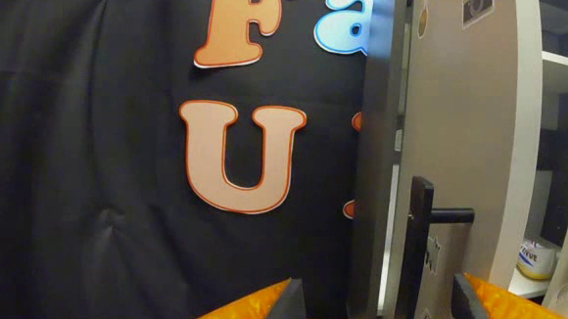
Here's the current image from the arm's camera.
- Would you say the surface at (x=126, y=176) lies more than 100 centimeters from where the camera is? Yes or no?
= no
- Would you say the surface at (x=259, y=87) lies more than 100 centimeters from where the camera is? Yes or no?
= no
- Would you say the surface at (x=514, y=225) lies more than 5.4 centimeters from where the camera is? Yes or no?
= yes
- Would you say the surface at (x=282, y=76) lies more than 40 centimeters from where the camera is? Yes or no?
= yes
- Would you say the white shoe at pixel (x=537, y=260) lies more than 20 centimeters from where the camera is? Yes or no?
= yes
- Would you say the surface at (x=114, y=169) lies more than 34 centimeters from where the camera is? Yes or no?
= yes
